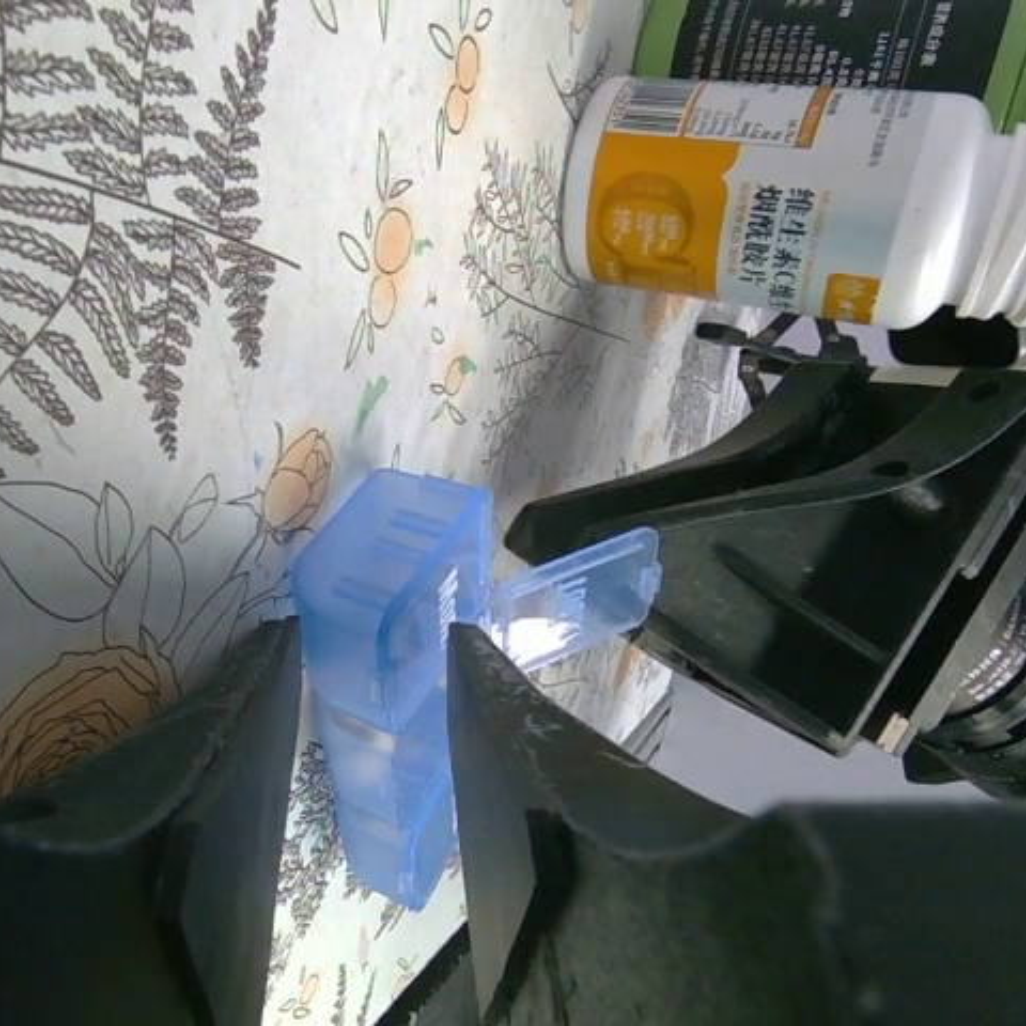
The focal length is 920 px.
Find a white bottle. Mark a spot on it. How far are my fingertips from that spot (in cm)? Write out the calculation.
Where the fingertips would meet: pixel (364, 639), depth ~ 14.9 cm
White bottle: pixel (843, 204), depth ~ 19.0 cm
Ahead = object depth - fingertip depth = 19.0 - 14.9 = 4.1 cm
Right of the fingertips ~ 9.9 cm
Down from the fingertips ~ -8.5 cm
Distance = sqrt(ahead**2 + right**2 + down**2) = sqrt(4.1**2 + 9.9**2 + (-8.5)**2) = 13.7 cm
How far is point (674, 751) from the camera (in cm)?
75.0
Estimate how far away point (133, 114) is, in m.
0.098
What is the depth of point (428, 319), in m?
0.174
